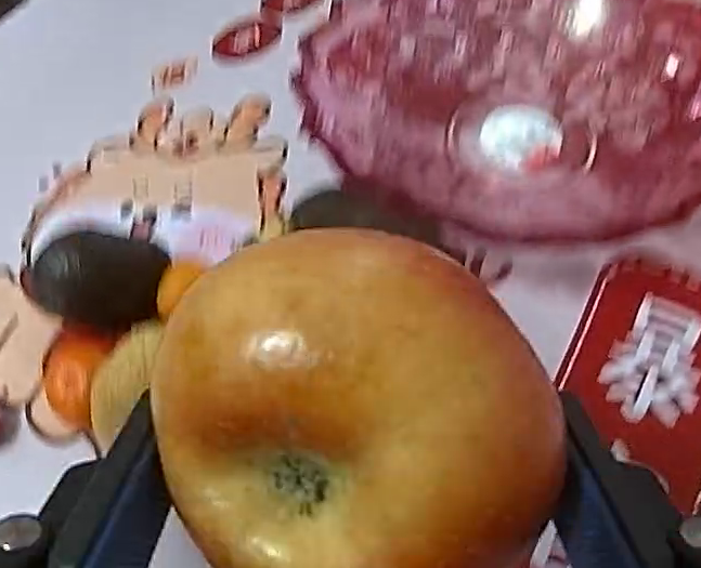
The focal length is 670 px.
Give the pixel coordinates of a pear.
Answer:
(125, 392)

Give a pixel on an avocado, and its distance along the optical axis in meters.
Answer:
(98,278), 0.340 meters

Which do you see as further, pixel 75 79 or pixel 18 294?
pixel 75 79

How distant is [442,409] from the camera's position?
0.263ft

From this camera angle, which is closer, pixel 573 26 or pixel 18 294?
pixel 18 294

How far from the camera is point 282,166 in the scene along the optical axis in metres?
0.426

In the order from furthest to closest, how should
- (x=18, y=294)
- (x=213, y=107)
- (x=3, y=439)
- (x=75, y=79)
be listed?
1. (x=75, y=79)
2. (x=213, y=107)
3. (x=18, y=294)
4. (x=3, y=439)

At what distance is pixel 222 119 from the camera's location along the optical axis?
0.459m

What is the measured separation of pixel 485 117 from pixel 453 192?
0.070 metres

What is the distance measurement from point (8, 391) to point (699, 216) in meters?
0.430

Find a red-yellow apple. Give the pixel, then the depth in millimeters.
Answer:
(352,430), 81 millimeters

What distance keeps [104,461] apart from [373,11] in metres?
0.393

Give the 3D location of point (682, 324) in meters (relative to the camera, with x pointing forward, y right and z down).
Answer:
(0.329, 0.180, 0.025)

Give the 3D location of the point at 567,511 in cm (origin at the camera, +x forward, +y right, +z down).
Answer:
(9.3, 3.3, 3.5)

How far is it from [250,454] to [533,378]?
0.132 ft

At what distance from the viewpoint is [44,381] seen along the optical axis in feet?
1.054

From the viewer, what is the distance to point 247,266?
0.091 m

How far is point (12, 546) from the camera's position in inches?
2.85

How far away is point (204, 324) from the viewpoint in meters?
0.089

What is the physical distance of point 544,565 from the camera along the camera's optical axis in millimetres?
273
